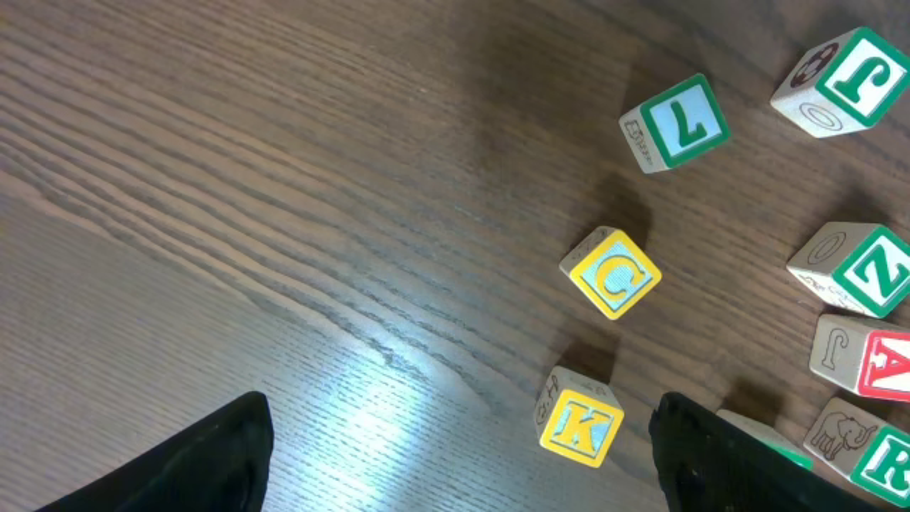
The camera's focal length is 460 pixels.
If I want a cropped picture showing the light-wood cube at (850,263) without the yellow-faced cube at (607,268), should I cut from the left or right side?
left
If the yellow-faced cube at (607,268) were mistakenly moved to exactly where the light-wood cube at (850,263) is, would it shift to the left or right?
right
